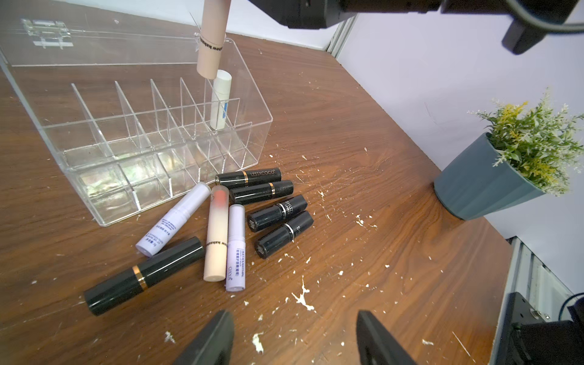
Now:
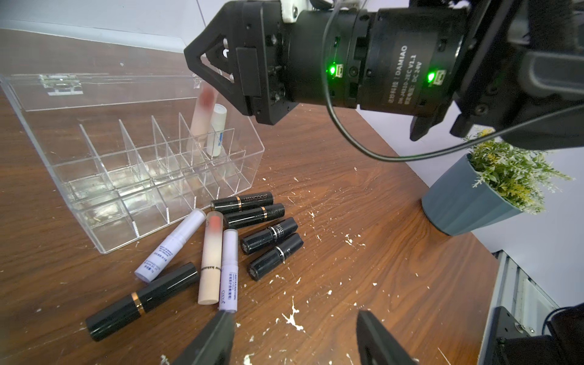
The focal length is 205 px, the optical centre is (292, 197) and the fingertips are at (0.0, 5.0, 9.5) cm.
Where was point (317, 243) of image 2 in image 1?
[327, 222]
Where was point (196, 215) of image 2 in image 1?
[200, 189]
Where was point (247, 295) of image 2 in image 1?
[255, 273]
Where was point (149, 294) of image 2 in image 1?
[151, 268]
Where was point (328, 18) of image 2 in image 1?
out of view
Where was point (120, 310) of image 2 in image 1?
[120, 283]
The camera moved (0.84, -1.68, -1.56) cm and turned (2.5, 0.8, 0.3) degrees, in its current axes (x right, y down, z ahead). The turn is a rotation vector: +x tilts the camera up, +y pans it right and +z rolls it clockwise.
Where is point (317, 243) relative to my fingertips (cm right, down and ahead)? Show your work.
Match in image 1: (327, 222)
Lens distortion: small, but non-square pixels can throw off triangulation
Estimated depth ≈ 29.6 cm
Right of the camera ≈ 3.6 cm
Down from the camera ≈ 6.1 cm
From the fingertips = (right, down, depth) − fingertips = (3.6, 6.1, 29.6) − (0.0, 5.0, 9.5) = (3.6, 1.1, 20.1) cm
Would closing now pinch that exact spot? no
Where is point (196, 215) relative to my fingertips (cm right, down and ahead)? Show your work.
Match in image 1: (200, 189)
Lens distortion: small, but non-square pixels can throw off triangulation
Estimated depth ≈ 23.3 cm
Right of the camera ≈ -10.9 cm
Down from the camera ≈ 1.8 cm
From the fingertips = (right, down, depth) − fingertips = (-10.9, 1.8, 23.3) − (0.0, 5.0, 9.5) = (-10.9, -3.2, 13.8) cm
Would closing now pinch that exact spot? no
